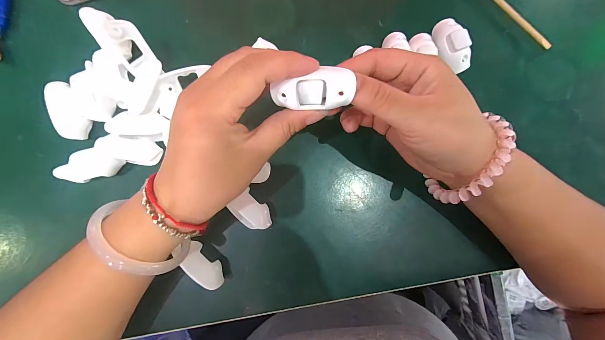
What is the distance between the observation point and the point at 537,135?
279mm

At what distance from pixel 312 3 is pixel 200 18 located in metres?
0.113

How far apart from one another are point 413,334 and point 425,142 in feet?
0.521

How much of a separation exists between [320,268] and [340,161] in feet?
0.342

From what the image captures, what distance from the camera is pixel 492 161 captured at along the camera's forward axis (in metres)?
0.175

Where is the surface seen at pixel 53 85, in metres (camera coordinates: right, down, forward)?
(-0.212, -0.072, 0.236)

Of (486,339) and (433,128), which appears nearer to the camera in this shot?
(433,128)

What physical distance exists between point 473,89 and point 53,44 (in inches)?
17.70

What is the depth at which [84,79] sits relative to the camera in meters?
0.241

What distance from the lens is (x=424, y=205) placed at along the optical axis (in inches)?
10.55

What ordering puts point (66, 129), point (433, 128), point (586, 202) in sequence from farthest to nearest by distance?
point (66, 129) > point (586, 202) > point (433, 128)

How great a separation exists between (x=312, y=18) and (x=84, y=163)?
252 millimetres

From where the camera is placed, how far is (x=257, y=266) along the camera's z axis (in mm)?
259

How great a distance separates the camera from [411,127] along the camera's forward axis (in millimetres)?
171

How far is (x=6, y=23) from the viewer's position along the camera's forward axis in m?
0.257

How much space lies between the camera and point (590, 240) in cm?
19.2

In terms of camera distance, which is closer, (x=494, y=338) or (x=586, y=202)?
(x=586, y=202)

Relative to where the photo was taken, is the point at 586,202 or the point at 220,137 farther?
the point at 586,202

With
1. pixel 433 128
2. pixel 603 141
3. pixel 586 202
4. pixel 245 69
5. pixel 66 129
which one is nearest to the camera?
pixel 245 69

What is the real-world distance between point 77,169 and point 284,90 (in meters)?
0.202

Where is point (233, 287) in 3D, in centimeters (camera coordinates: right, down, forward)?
(-6.4, 10.9, 25.7)

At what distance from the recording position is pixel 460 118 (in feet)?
0.561

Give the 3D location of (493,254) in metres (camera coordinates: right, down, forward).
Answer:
(0.185, 0.082, 0.268)
